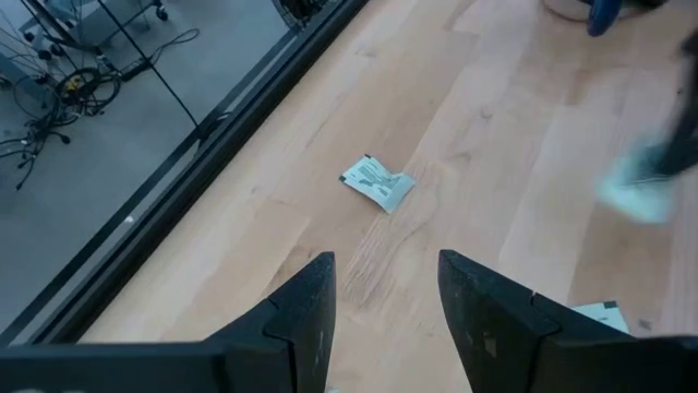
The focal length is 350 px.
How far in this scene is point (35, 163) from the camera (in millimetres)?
1850

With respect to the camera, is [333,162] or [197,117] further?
[197,117]

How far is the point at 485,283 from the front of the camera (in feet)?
0.265

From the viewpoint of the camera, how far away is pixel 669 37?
1.053 ft

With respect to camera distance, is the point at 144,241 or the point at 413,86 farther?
the point at 413,86

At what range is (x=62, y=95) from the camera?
207.3cm

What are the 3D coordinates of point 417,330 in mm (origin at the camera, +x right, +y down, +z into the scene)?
(43, 85, 230)

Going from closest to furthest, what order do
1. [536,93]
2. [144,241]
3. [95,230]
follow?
[144,241] < [536,93] < [95,230]

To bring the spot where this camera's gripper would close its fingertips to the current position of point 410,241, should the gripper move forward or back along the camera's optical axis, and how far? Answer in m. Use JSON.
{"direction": "forward", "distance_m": 0.154}

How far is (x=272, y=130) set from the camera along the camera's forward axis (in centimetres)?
35.6

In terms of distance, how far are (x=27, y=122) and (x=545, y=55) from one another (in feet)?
8.744

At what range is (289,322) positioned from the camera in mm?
64

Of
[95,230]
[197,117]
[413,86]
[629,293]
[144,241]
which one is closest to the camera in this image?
[629,293]

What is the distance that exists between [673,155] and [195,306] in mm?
318

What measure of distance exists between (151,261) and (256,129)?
0.158 meters

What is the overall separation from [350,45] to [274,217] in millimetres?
231

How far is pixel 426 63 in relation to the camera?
0.365m

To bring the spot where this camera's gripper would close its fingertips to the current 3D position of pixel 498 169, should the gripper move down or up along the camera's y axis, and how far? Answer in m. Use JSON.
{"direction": "up", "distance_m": 0.043}

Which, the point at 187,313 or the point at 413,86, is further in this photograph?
the point at 413,86

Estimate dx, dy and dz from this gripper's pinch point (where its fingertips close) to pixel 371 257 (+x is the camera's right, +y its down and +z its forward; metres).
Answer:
(0.004, 0.023, 0.154)

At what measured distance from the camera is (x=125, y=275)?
290 millimetres

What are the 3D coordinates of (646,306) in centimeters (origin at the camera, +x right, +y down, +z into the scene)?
(17.8, 6.4, 21.2)

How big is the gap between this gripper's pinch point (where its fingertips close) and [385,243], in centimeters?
15.8

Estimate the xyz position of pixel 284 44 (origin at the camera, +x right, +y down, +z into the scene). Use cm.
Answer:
(-38.3, -88.0, 198.8)

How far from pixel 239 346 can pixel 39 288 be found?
1893 mm

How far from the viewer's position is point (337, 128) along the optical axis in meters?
0.341

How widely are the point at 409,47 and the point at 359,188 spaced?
0.190 meters
